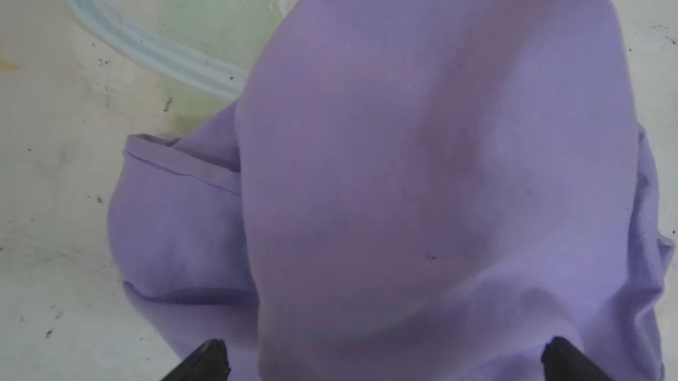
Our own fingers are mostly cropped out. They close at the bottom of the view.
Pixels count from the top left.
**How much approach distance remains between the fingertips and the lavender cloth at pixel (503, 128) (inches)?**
1.5 inches

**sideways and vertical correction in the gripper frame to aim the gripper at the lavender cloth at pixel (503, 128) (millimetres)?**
Right 38 millimetres; up 53 millimetres

